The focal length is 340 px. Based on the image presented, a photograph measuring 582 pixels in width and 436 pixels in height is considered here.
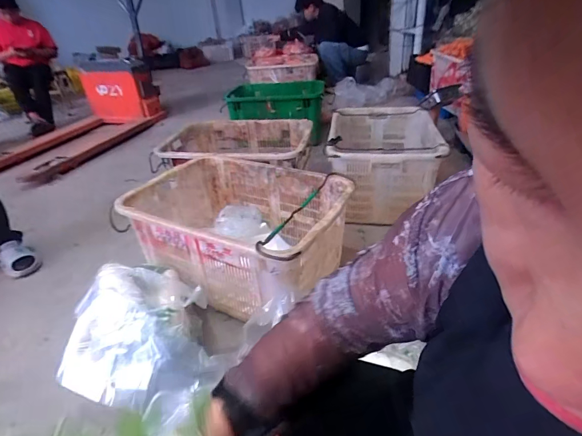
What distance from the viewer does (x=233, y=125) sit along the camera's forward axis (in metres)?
1.72

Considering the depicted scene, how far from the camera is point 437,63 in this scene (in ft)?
6.61

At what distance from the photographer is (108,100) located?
2.40m

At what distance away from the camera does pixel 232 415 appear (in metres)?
0.37

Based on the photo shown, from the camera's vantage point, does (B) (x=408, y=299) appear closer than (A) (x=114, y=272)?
Yes

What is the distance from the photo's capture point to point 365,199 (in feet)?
4.66

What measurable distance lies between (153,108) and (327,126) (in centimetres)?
126.4

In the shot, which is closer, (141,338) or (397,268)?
(397,268)

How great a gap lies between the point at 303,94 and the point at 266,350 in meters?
2.02

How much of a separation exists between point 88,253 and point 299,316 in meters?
1.30

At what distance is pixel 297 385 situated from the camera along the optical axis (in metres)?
0.40

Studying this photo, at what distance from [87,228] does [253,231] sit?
86.7cm

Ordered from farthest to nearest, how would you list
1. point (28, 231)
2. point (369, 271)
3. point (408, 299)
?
point (28, 231), point (369, 271), point (408, 299)

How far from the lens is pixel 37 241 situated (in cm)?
144.9

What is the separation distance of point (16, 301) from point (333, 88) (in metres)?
2.37

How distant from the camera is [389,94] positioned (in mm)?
2681

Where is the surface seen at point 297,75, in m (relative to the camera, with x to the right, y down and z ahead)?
(0.050, -1.136, 2.722)

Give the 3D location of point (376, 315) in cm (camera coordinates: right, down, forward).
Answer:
(8.9, 10.1, 35.5)

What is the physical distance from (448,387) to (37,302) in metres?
1.39

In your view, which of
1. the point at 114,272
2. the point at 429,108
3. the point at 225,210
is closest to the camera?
the point at 114,272

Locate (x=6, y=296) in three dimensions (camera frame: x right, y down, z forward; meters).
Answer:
(-1.019, 0.281, 1.226)

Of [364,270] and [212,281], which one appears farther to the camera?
[212,281]

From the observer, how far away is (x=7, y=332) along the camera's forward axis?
1112mm
